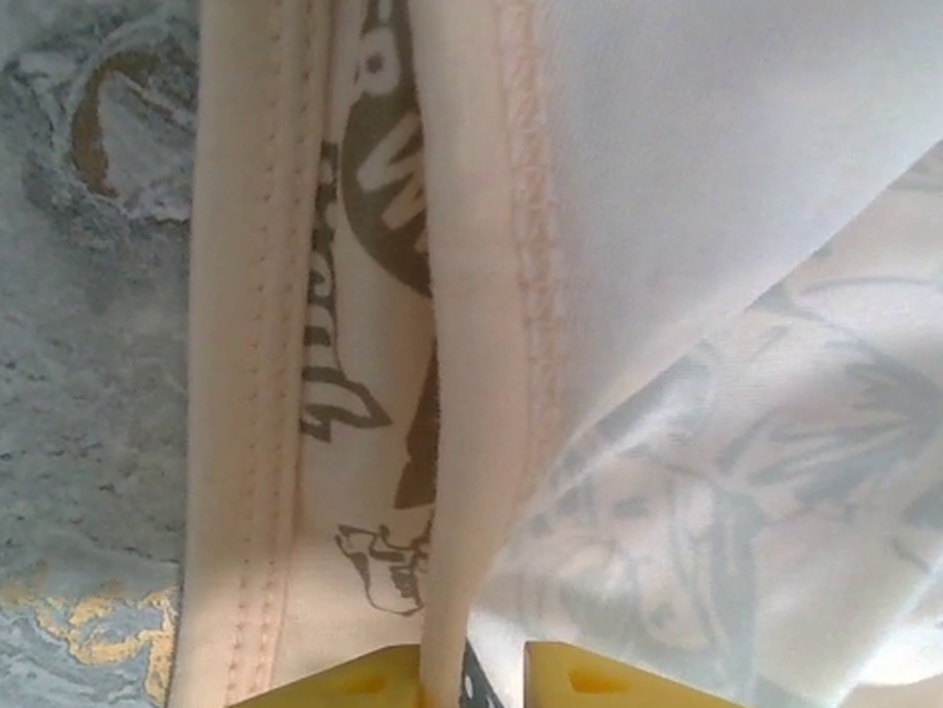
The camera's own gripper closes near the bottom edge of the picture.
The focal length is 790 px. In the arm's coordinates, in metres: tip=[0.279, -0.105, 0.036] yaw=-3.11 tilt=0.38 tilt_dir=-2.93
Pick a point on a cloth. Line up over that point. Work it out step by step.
Cloth: at (683, 219)
Spot straight below the gripper: (474, 686)
Gap right in the image ≈ 0.036 m
Gap up in the image ≈ 0.049 m
Image right, in the arm's axes = (cos(yaw), sin(yaw)) = (cos(-3.11), sin(-3.11)) = (-1.000, -0.032)
Image up, in the arm's axes = (-sin(yaw), cos(yaw)) = (0.032, -1.000)
Move = gap right × image right + gap up × image up = 0.036 × (-1.000, -0.032) + 0.049 × (0.032, -1.000) = (-0.034, -0.050) m
Target = tip + move = (0.279, -0.105) + (-0.034, -0.050) = (0.245, -0.155) m
Length of the move = √((-0.034)² + (-0.050)²) = 0.060 m
Already lined up (within 0.02 m)? 0.060 ≥ 0.02, so no
